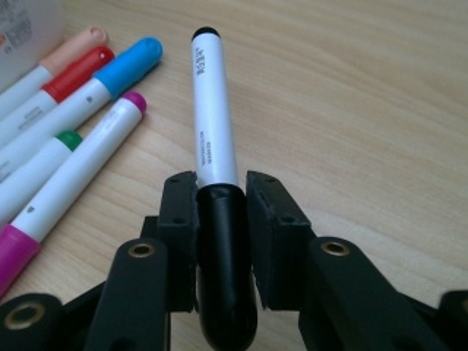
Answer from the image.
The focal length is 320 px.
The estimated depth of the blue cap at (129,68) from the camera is 18 cm.
